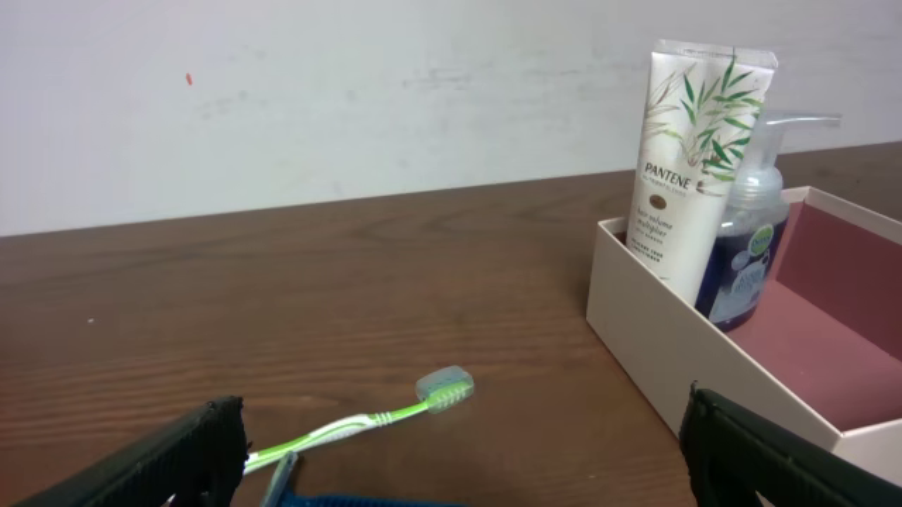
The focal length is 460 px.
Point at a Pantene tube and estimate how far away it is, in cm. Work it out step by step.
Pixel: (709, 79)
Edge pixels: (644, 262), (719, 46)
Size in pixels = √((719 - 644)² + (262 - 46)²) = 229 px
True size ≈ 12.9 cm
Depth = focal length · true size / size in pixels = 460 · 12.9 / 229 = 25.9 cm
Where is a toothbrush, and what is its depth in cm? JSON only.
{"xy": [446, 386], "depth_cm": 31.8}
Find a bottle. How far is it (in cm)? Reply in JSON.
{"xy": [753, 224], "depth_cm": 30.1}
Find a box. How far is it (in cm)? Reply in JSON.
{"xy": [806, 364], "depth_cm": 32.7}
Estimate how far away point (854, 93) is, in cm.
64.5
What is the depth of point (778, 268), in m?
0.392
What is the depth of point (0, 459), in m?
0.293
